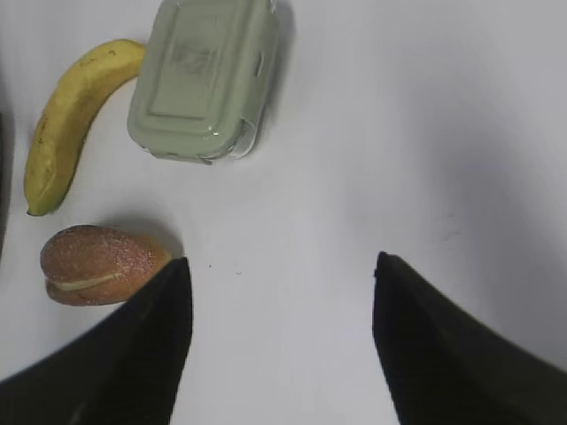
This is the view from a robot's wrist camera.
What lateral offset do the fingertips have to make up to be aligned with the bread seen at <98, 264>?
Answer: Probably 13.0 centimetres left.
Am I to the right of the lunch box seen at <205, 74>, meaning I should slide left? Write 1 for yes and 0 for no.
Answer: 1
Does the TCP fall short of the lunch box seen at <205, 74> after 16 centimetres along its heading? Write 1 for yes and 0 for no.
Answer: 1
How much more forward travel do the fingers need to be level with the bread seen at <98, 264>?
Answer: 17.4 centimetres forward.
